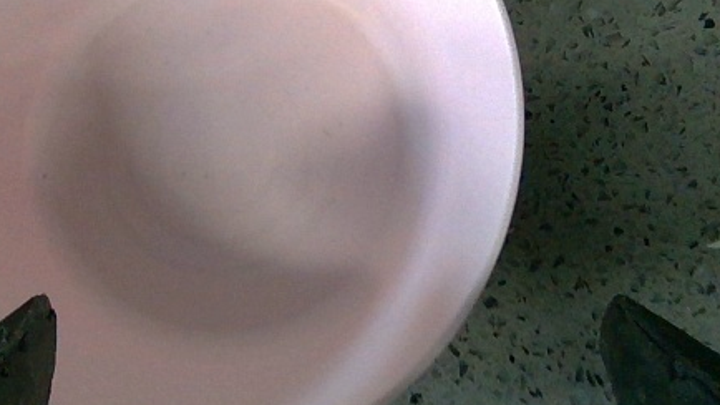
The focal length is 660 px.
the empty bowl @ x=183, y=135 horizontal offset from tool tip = left by 2.9 centimeters
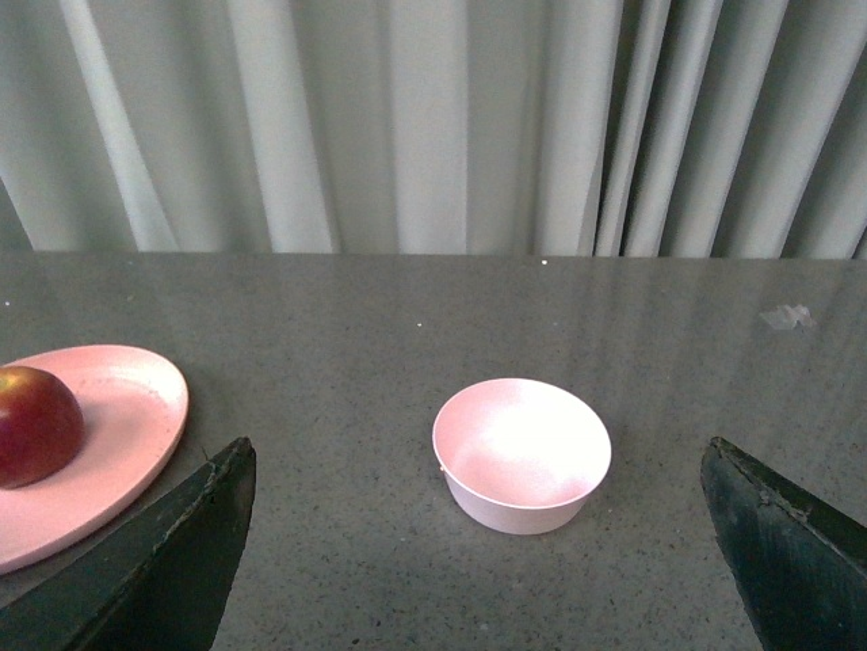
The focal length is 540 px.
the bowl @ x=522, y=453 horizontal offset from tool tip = right by 6.1 centimeters
